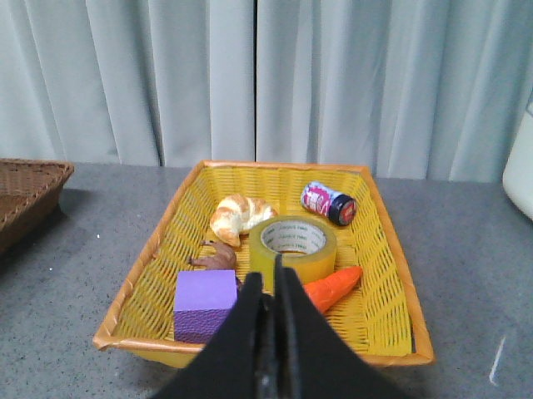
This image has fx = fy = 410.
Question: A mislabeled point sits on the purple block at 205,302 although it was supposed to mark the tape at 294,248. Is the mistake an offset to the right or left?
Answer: Left

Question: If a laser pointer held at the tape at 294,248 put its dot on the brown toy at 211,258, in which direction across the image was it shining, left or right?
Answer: Left

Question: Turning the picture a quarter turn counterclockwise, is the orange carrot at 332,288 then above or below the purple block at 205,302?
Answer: Above

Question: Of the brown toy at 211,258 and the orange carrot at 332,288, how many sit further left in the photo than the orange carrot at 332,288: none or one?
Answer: One

